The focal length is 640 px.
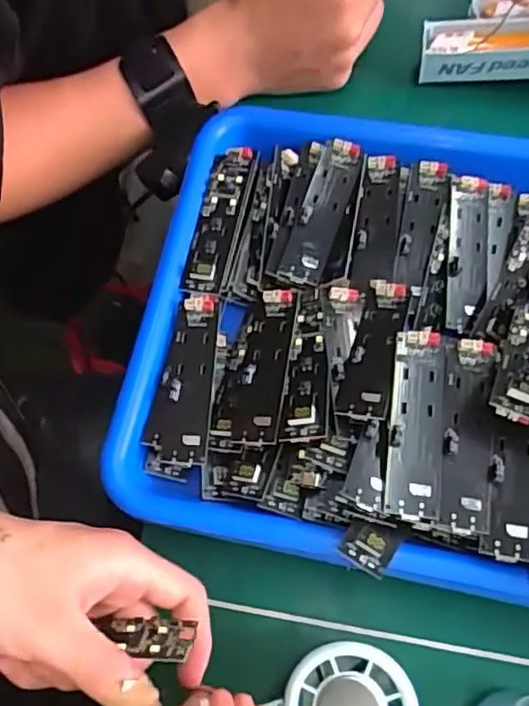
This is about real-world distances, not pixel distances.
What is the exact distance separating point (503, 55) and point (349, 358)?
0.854ft

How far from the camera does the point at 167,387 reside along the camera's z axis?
33.7cm

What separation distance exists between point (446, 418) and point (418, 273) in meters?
0.10

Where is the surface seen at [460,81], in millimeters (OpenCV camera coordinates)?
(135, -185, 483)

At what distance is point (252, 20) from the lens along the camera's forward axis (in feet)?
1.40

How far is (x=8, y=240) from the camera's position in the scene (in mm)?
663

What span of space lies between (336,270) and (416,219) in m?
0.06

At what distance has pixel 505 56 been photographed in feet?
1.51

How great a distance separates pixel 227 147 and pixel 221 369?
0.453 ft

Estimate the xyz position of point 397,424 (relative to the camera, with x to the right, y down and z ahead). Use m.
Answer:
(0.062, 0.034, 0.302)

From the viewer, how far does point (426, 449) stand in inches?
11.63

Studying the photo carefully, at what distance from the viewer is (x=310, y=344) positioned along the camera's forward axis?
343 mm

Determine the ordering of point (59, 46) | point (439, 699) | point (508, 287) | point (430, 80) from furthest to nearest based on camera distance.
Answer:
point (430, 80) > point (59, 46) > point (508, 287) > point (439, 699)

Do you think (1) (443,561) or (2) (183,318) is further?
(2) (183,318)

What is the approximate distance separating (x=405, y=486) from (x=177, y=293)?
0.527 feet

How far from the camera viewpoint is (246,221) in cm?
38.6

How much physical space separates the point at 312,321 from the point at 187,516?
0.408 ft

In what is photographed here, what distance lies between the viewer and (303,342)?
0.34 m

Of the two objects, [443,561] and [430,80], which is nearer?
[443,561]

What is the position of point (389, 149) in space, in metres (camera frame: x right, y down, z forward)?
(0.071, -0.115, 0.395)

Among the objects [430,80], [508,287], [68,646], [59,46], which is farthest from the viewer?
[430,80]

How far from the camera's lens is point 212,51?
43.9cm

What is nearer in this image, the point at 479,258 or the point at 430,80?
the point at 479,258
